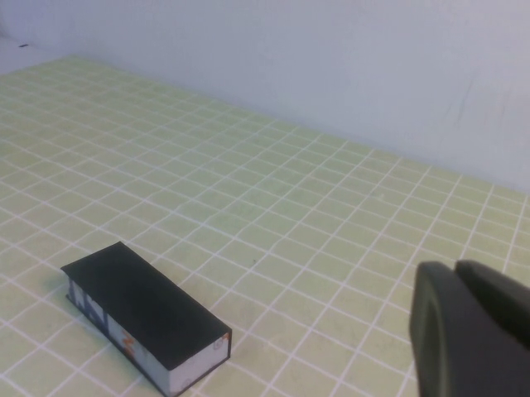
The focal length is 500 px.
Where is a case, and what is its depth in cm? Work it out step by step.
Position in the image: (146, 318)
Endpoints: (114, 343), (174, 284)
Apparent size = √((174 - 114)² + (343 - 284)²) = 84 px
Real size ≈ 7.6 cm
Depth = focal length × real size / apparent size = 500 × 7.6 / 84 = 45.2 cm
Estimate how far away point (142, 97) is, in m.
1.024
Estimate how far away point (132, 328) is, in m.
0.440
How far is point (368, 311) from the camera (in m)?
0.532
